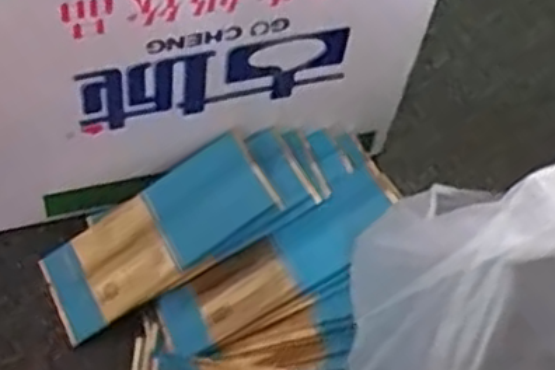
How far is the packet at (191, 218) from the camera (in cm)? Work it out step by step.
Opposite edges: (56, 311), (260, 172)
Physical size: about 12.9 cm
Apparent size = sqrt((260 - 56)^2 + (311 - 172)^2) = 247 px
Focal length: about 870 px
Depth = focal length * physical size / apparent size = 870 * 12.9 / 247 = 45.4 cm
